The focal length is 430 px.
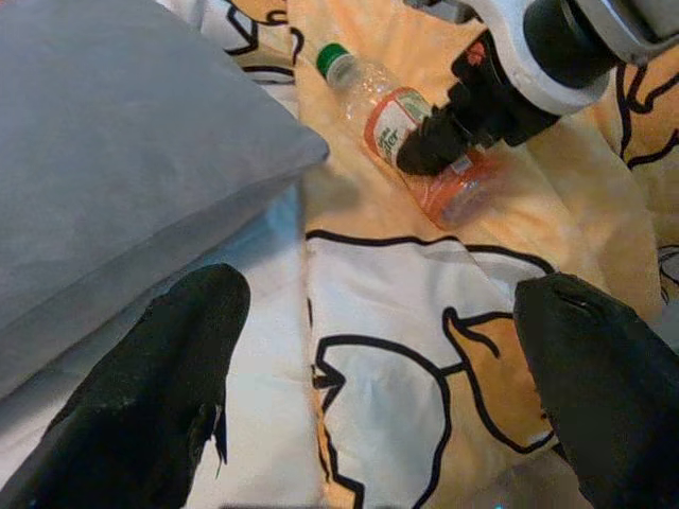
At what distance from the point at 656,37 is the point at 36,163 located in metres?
0.287

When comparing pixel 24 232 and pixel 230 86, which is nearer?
pixel 24 232

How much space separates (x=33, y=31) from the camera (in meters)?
0.272

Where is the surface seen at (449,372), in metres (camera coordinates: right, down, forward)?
(0.068, 0.076, 0.287)

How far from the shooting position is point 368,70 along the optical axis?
36.7 cm

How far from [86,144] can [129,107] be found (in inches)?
1.25

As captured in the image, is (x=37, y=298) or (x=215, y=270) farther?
(x=37, y=298)

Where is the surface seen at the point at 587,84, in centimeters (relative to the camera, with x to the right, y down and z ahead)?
(10.8, -7.7, 19.6)

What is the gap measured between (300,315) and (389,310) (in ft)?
0.201

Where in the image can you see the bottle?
[413, 124]

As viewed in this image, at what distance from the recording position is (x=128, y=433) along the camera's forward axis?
0.059m

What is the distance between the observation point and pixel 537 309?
9.4cm

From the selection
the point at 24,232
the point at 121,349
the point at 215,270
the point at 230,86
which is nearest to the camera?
the point at 121,349

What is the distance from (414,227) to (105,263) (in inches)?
7.61

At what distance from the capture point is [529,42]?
0.191 m

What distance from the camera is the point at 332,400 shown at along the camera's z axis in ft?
0.900

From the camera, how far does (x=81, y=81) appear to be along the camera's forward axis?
253 millimetres

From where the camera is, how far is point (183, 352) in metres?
0.069
